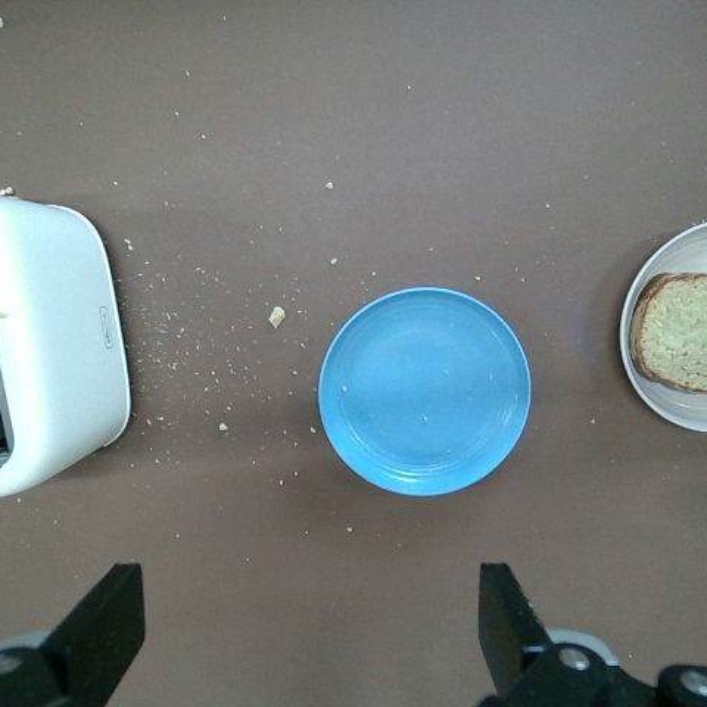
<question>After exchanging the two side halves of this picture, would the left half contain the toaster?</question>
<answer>no</answer>
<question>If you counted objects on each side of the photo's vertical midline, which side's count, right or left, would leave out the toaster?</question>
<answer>right</answer>
